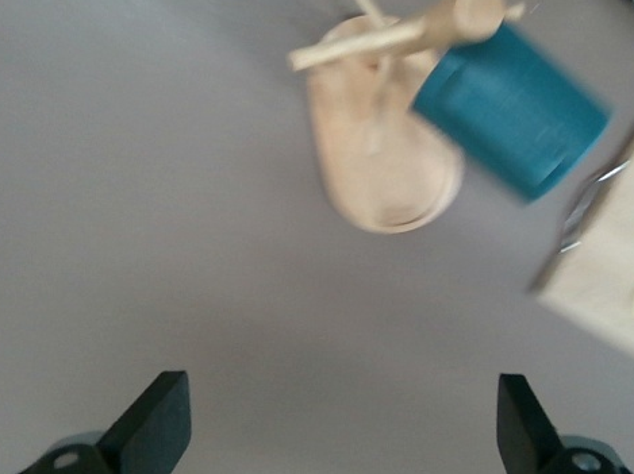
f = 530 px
Quick check: width of the cup?
(A) 20 mm
(B) 37 mm
(C) 66 mm
(C) 66 mm

How far is it from the cup at (514, 110) over to the stand at (385, 133)?
(A) 255 mm
(B) 478 mm
(A) 255 mm

How big is the cup along its longest side?
(A) 43 mm
(B) 64 mm
(C) 93 mm
(C) 93 mm

